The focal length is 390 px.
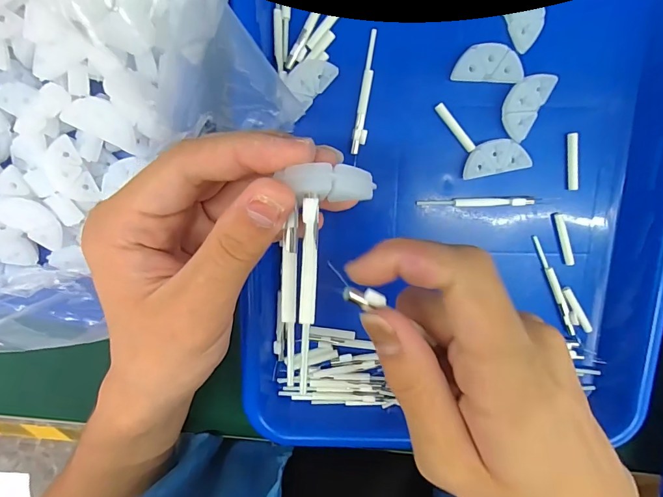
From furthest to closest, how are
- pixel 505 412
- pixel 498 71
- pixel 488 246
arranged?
pixel 488 246 → pixel 498 71 → pixel 505 412

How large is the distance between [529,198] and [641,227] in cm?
6.6

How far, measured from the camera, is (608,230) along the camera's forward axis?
0.813 feet

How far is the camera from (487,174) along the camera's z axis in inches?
9.24

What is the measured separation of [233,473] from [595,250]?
10.63 inches

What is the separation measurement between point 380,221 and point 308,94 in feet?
0.28

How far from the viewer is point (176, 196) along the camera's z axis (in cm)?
14.1

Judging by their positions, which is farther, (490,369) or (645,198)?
(645,198)

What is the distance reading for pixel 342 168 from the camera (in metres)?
0.13

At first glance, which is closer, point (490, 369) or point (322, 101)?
point (490, 369)

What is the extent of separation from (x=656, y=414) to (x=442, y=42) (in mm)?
283

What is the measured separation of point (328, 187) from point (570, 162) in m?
0.18

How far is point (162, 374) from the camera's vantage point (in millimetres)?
152

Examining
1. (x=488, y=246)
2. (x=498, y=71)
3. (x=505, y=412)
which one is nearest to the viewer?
(x=505, y=412)

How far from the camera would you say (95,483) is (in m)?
0.23

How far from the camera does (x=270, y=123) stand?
171 mm

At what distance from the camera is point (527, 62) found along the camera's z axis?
8.82 inches

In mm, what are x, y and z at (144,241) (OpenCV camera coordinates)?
(-70, -3, 146)

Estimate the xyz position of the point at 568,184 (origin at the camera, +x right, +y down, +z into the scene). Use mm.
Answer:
(144, -39, 241)

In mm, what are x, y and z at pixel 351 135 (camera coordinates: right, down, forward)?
(12, -68, 236)

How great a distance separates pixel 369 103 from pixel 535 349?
0.16 metres

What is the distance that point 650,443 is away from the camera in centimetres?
26.9

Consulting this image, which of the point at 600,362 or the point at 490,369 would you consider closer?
the point at 490,369
